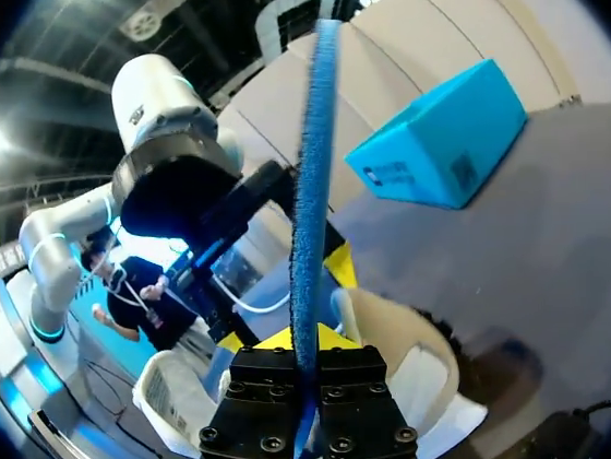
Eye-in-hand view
* **est. distance the teal box located at [441, 137] to the insole located at [313, 179]:** 0.27 meters
* **the insole located at [313, 179] depth from viewpoint:** 0.07 meters
* **closest between pixel [440, 245] and pixel [119, 304]:** Pixel [440, 245]
* **far object pixel [286, 304] vs the teal box located at [441, 137]:** Pixel [286, 304]
* **range to pixel [402, 314]:** 0.10 meters
* **camera-to-pixel [271, 77] distance:** 1.57 meters
* **nearest pick (pixel [346, 45], pixel [501, 248]):** Pixel [501, 248]
